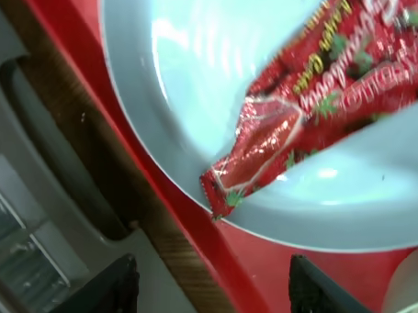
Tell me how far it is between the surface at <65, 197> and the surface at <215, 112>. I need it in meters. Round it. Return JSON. {"result_m": 0.13}
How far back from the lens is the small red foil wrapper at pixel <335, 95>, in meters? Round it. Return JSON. {"result_m": 0.11}
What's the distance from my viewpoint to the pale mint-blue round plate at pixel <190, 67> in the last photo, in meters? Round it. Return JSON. {"result_m": 0.15}
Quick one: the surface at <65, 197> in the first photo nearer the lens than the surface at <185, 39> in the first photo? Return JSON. {"result": false}
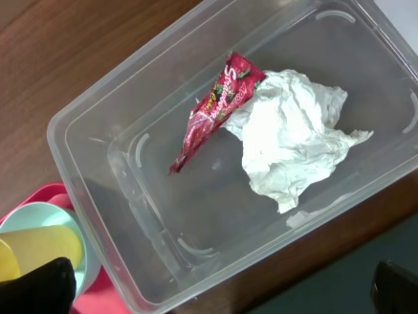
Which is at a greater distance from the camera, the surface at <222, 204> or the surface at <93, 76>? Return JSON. {"result": "surface at <93, 76>"}
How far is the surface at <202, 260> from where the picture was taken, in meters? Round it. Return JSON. {"result_m": 0.32}
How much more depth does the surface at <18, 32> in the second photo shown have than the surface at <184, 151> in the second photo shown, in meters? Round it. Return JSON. {"result_m": 0.11}
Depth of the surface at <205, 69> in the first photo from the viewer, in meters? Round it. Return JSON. {"result_m": 0.15}
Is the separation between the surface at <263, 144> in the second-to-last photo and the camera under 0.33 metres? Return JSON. {"result": true}
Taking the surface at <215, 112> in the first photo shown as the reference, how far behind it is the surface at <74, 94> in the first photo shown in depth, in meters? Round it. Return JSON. {"result_m": 0.05}
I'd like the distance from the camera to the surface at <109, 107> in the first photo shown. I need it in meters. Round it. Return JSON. {"result_m": 0.18}
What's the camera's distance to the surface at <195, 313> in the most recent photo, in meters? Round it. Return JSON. {"result_m": 0.32}
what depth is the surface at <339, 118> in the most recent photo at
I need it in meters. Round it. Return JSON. {"result_m": 0.28}
